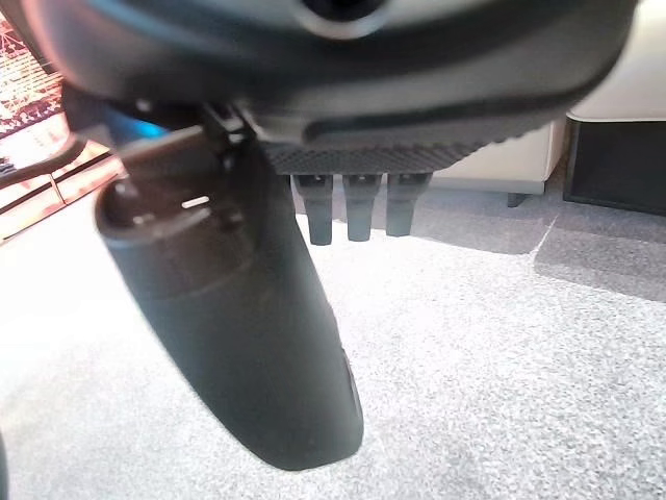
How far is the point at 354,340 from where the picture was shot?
57.0cm

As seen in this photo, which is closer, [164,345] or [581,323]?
[164,345]

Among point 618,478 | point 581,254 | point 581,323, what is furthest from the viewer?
point 581,254

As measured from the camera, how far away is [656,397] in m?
0.35

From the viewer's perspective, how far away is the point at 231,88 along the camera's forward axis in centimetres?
5.1

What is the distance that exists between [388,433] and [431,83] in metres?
0.46

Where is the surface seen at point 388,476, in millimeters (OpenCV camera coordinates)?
(70, 265, 389)

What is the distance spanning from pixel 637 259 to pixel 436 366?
0.36 m

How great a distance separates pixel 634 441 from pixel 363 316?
0.39 meters

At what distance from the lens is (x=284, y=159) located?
0.232 ft

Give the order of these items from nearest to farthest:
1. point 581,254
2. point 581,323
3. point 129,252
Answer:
point 129,252 < point 581,323 < point 581,254

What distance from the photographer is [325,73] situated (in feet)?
0.16

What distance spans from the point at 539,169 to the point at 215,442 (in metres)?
0.72

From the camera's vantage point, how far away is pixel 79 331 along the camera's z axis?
0.88 meters

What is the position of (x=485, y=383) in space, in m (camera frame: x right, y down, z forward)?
(0.210, 0.169, 0.433)

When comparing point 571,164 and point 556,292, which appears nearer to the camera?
point 556,292

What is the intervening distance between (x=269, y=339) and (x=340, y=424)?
4.6 cm

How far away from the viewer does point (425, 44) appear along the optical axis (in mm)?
45

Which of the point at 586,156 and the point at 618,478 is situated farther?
the point at 586,156

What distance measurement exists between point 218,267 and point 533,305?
55.4 centimetres

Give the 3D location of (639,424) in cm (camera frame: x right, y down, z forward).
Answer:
(33.7, 17.9, 33.9)

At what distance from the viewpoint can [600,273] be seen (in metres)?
0.50

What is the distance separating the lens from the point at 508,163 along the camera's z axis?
0.59 metres
